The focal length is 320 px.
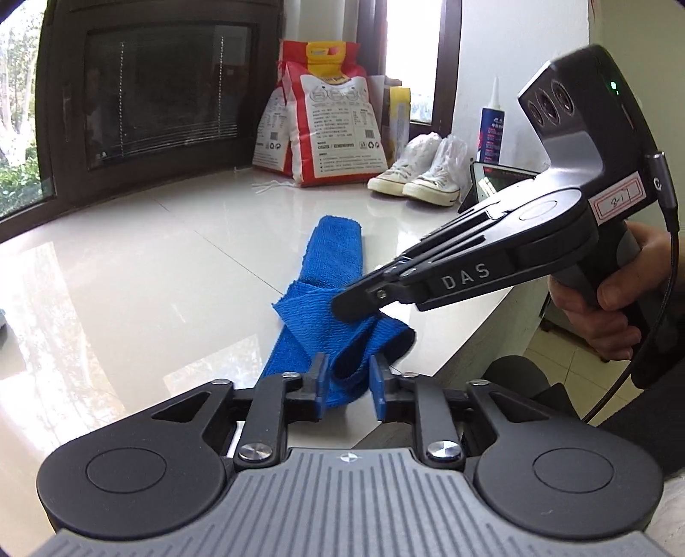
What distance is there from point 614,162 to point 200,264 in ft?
1.353

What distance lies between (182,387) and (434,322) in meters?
0.224

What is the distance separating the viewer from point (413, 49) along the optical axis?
30.71 inches

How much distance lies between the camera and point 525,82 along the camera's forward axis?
54.6 cm

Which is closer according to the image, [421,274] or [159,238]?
[421,274]

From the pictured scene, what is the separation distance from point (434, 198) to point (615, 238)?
0.492 meters

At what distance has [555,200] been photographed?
11.1cm

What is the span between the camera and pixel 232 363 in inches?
9.21

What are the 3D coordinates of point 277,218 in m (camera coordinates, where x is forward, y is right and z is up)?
(0.528, -0.126, 0.110)

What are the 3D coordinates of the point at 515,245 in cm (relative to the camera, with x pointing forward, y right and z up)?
(10.7, 6.0, 1.4)

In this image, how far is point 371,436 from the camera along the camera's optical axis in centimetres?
18.8

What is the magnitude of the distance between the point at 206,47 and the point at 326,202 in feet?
2.236

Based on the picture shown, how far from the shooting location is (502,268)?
0.113m

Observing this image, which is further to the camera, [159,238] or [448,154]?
[448,154]

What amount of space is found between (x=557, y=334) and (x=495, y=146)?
116.1 cm

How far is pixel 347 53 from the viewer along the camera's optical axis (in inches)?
28.13

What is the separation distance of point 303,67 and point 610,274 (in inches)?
32.25

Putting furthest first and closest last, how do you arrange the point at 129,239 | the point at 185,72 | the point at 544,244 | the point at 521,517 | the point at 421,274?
1. the point at 185,72
2. the point at 129,239
3. the point at 421,274
4. the point at 544,244
5. the point at 521,517

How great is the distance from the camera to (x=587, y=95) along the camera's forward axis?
0.089 metres

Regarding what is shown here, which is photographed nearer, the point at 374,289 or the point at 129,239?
the point at 374,289

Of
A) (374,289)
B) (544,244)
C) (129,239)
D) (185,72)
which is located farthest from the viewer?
(185,72)

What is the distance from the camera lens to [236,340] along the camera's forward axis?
0.258 metres

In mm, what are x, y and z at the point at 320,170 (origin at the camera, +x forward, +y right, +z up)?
(688, -69, 252)
